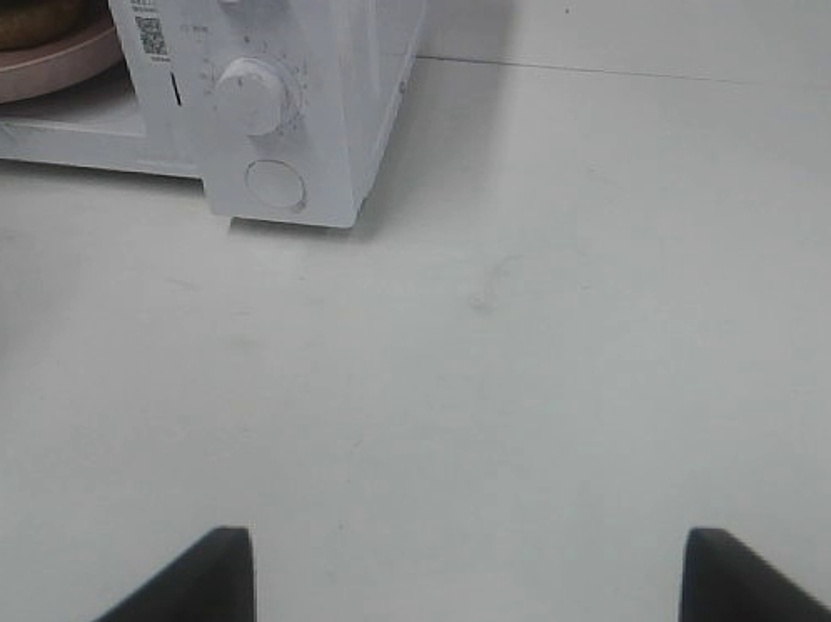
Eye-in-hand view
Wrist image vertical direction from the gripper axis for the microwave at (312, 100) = up
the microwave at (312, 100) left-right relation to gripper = left
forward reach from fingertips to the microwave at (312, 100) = 381 millimetres
